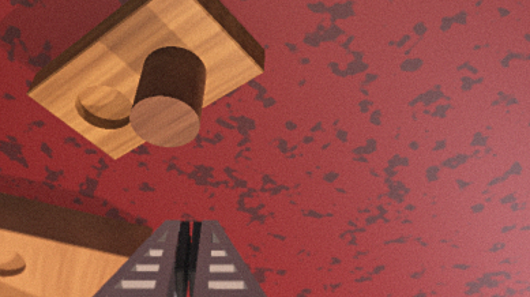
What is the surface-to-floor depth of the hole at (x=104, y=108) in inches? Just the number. 0.2
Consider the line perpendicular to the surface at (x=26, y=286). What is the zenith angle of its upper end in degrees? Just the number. 0
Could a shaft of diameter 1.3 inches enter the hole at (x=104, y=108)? No.
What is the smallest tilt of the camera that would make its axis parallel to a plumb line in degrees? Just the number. 47
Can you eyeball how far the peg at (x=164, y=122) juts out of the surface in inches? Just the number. 0.8
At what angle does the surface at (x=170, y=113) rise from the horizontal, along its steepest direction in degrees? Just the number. 0
